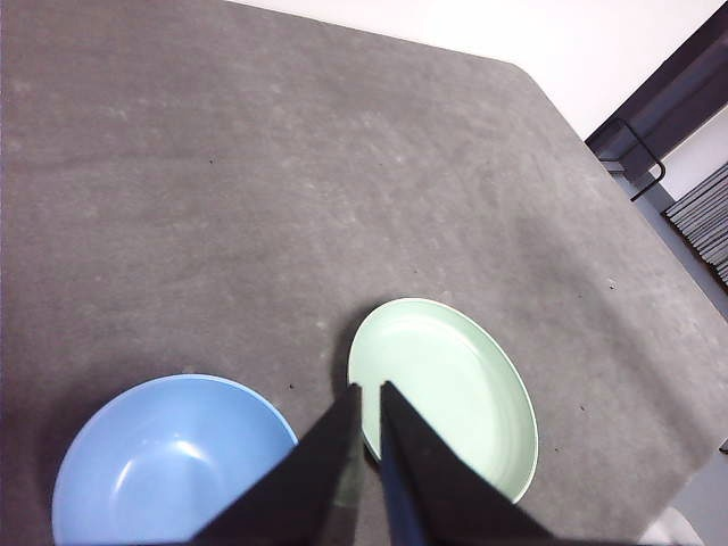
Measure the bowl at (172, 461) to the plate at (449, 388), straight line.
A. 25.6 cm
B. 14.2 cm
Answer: A.
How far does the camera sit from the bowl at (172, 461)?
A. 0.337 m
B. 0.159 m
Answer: A.
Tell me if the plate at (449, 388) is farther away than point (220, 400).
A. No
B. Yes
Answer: B.
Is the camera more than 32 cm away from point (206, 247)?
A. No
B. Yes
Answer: B.
